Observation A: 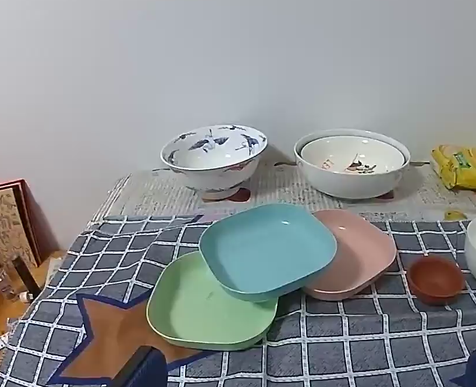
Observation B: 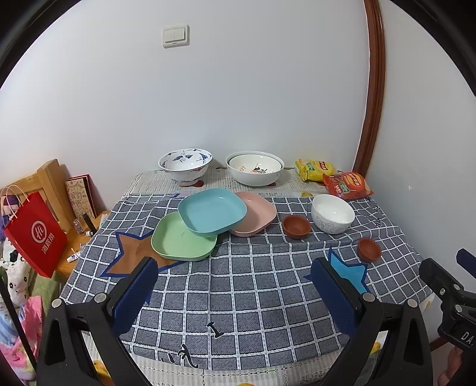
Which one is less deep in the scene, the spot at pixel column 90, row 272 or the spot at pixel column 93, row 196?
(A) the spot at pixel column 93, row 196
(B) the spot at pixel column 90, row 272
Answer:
B
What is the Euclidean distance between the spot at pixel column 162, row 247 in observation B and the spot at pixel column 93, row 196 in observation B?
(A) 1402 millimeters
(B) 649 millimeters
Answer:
B
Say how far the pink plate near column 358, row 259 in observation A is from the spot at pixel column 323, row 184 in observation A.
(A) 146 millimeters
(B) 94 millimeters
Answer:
A
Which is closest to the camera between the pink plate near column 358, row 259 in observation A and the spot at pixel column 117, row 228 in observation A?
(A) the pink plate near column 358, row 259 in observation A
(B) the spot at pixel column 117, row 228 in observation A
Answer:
A
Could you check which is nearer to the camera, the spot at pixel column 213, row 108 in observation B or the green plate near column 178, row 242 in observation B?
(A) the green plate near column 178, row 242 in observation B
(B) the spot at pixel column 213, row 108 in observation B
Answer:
A
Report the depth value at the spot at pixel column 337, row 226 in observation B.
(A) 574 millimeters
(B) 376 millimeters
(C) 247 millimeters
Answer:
B
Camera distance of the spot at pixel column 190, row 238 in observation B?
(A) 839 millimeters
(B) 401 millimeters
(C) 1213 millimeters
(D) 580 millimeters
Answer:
B
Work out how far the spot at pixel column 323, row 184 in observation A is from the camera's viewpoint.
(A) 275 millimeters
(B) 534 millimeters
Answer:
B
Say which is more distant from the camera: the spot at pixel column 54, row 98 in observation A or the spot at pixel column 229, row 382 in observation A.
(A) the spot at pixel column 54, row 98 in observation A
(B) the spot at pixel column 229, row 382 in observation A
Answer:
A
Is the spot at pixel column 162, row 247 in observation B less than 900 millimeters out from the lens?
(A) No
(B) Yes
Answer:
B
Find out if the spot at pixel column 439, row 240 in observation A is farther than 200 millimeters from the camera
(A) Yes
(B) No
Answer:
A
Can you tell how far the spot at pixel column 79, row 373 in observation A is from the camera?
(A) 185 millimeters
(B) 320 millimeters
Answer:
B
